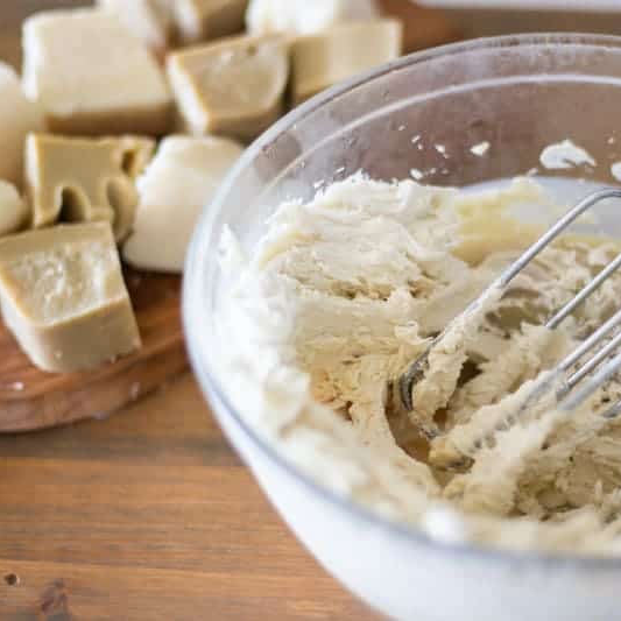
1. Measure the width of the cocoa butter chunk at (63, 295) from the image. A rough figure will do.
About 5 cm across.
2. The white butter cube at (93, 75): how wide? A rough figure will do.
Just about 5 cm.
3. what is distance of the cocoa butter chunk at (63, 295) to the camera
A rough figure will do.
I'd say 56 cm.
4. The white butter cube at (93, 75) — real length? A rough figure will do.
It's about 7 cm long.
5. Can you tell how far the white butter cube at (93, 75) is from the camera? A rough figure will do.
The white butter cube at (93, 75) sits about 63 cm away.
